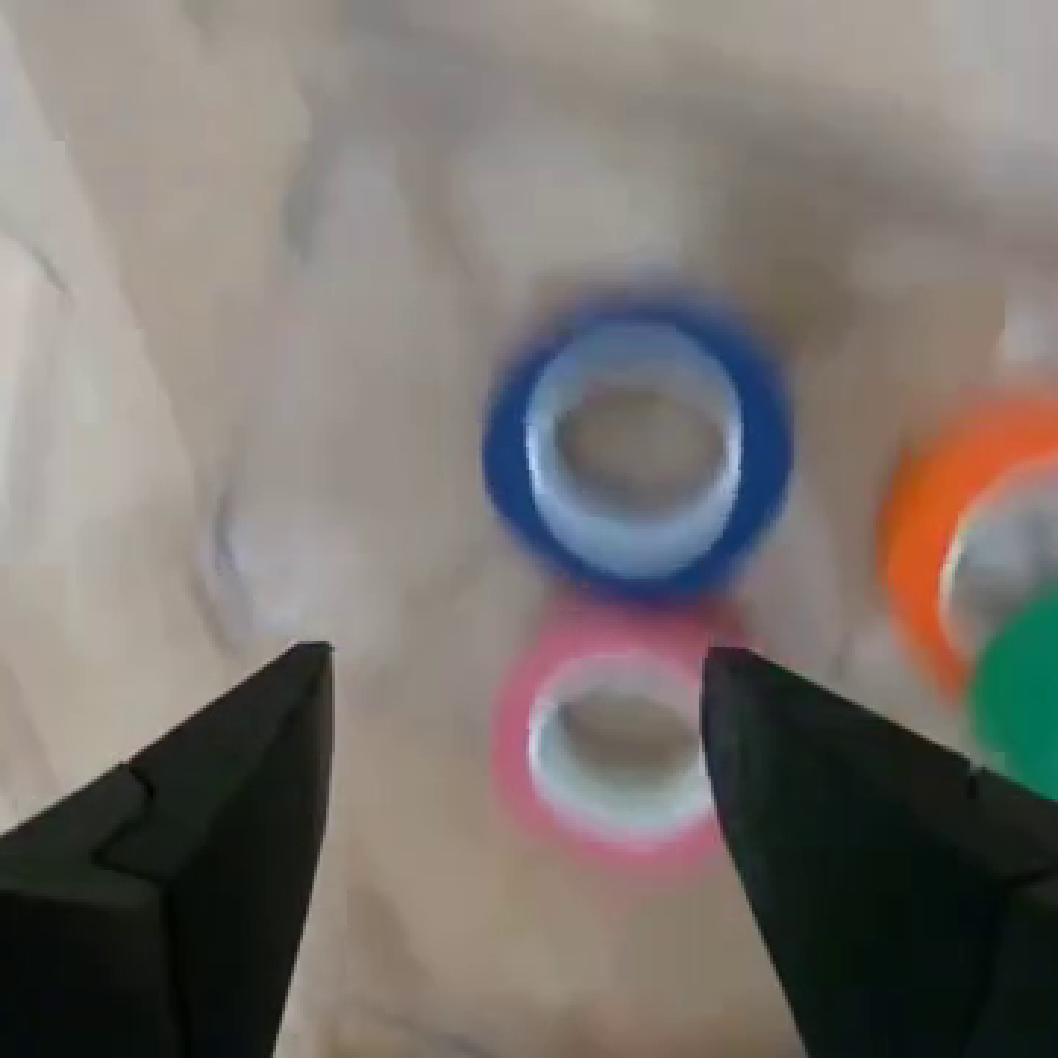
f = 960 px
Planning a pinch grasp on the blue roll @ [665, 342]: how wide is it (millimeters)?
roughly 58mm

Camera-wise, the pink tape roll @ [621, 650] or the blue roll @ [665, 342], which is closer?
the blue roll

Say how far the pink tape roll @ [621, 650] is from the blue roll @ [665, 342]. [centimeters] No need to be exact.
roughly 7cm

